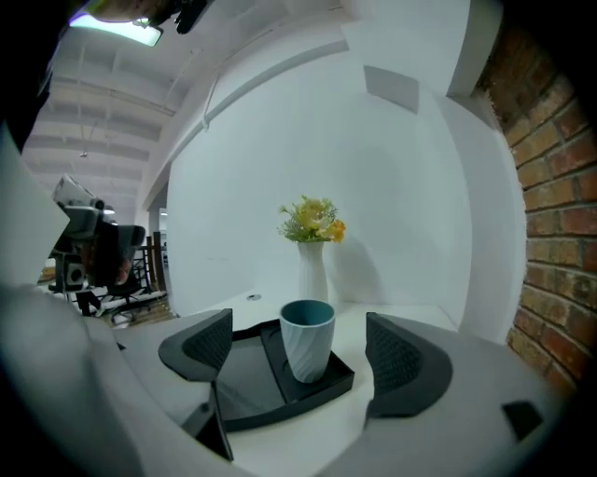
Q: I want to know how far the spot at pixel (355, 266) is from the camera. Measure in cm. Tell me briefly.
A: 47.4 cm, roughly.
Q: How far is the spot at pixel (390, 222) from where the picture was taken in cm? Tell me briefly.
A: Roughly 41.5 cm.
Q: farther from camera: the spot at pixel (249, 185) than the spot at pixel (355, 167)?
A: yes
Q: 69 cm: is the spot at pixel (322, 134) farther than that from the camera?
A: no
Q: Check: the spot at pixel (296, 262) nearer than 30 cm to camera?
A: no
